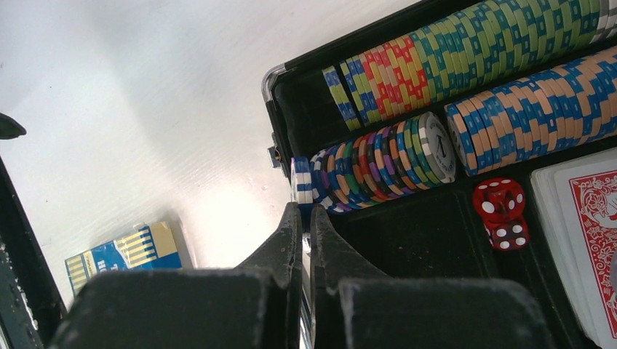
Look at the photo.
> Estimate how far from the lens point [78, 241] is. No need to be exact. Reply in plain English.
Estimated at 28 centimetres.
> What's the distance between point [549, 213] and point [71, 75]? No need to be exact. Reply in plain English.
Close to 38 centimetres.
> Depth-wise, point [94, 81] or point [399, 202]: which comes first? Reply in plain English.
Point [399, 202] is nearer.
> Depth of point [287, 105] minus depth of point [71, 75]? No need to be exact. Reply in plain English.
-10 centimetres.
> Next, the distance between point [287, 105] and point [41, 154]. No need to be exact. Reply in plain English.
~27 centimetres
